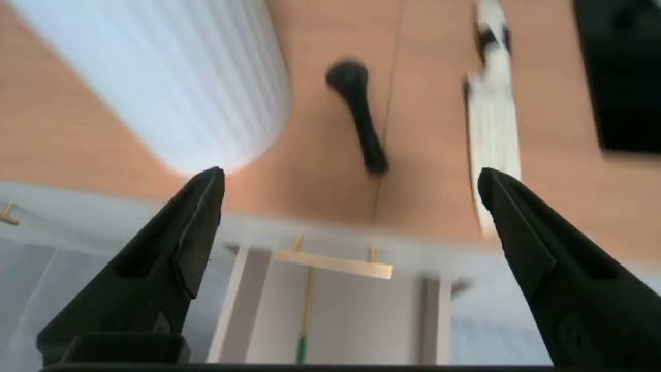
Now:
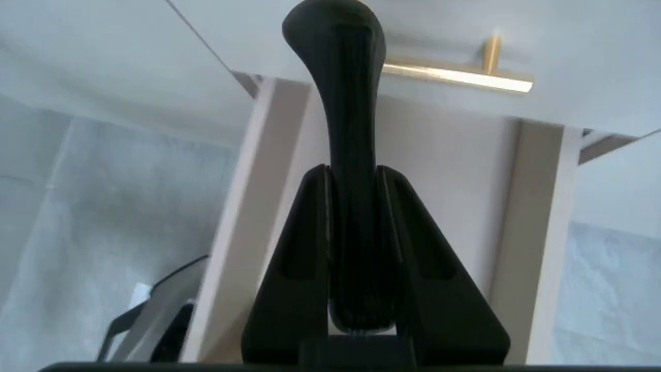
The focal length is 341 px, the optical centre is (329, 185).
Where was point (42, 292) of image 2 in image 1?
out of view
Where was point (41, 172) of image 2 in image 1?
[16, 304]
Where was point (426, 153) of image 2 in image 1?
[362, 282]
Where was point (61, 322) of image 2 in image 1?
out of view
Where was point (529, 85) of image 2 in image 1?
[397, 268]
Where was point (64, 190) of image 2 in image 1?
[37, 321]
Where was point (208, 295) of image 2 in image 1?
out of view
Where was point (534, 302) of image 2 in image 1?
out of view
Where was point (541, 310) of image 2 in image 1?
out of view
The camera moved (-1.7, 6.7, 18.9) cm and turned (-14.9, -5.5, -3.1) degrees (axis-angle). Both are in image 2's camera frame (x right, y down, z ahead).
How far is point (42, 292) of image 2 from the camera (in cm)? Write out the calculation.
Same point in image 1: out of view, so can't triangulate
Depth ≈ 101.9 cm
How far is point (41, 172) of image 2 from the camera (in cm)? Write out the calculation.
Same point in image 1: (16, 304)
Lens distortion: small
With the camera's turn undone = (16, 304) rotated by (14.9, 5.5, 3.1) degrees = (81, 192)
Disparity in x = 81 − 41 = 40 px
Pixels from centre = 81 − 329 = -248 px
Depth = (focal length × move right − pixels from centre × move ahead) ÷ disparity = (341 × (-1.7) − (-248) × 18.9) ÷ 40 = (-579.7 − (-4687.2)) ÷ 40 = 4107.5 ÷ 40 = 102.7 cm
